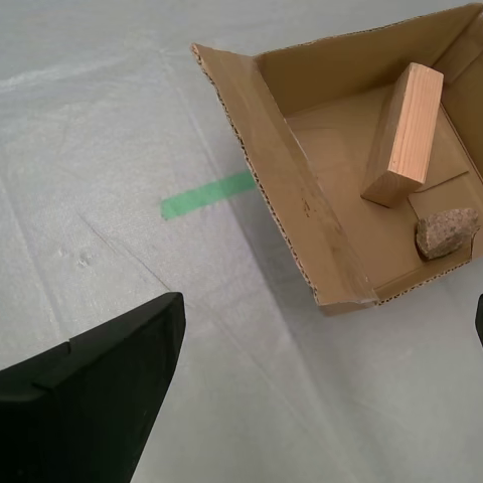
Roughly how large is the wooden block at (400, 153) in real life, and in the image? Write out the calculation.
True size: about 13.9 cm
Opposite edges: (387, 206), (422, 66)
Size in pixels = sqrt((422 - 387)^2 + (206 - 66)^2) = 144 px
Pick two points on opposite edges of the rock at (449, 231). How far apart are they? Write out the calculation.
True size: about 6.2 cm
Opposite edges: (417, 240), (475, 225)
Size in pixels = sqrt((475 - 417)^2 + (240 - 225)^2) = 60 px
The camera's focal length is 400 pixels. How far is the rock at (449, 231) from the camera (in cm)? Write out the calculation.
Distance = focal length * true size / size in pixels = 400 * 6.2 / 60 = 41.3 cm
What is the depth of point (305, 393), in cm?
34.5
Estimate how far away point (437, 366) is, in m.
0.378
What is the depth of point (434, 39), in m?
0.385
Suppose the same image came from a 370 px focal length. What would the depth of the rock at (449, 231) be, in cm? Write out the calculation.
Distance = focal length * true size / size in pixels = 370 * 6.2 / 60 = 38.2 cm
